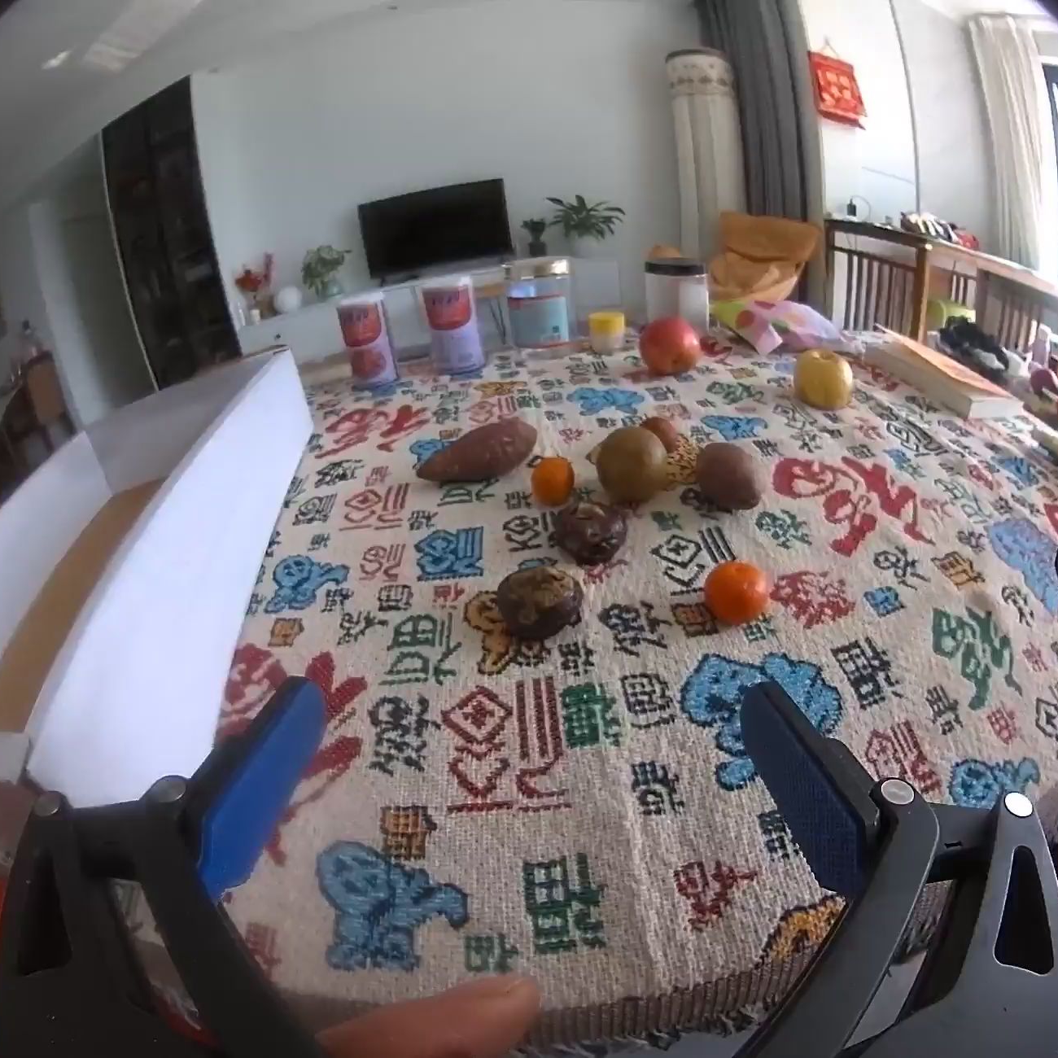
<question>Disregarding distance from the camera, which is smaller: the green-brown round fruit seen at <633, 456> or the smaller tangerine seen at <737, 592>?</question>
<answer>smaller tangerine</answer>
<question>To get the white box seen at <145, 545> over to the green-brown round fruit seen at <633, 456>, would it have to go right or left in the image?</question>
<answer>right</answer>
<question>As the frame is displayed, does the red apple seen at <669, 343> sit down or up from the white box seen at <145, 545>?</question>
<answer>up</answer>
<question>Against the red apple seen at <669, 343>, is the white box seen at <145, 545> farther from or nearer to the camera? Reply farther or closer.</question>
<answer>closer</answer>
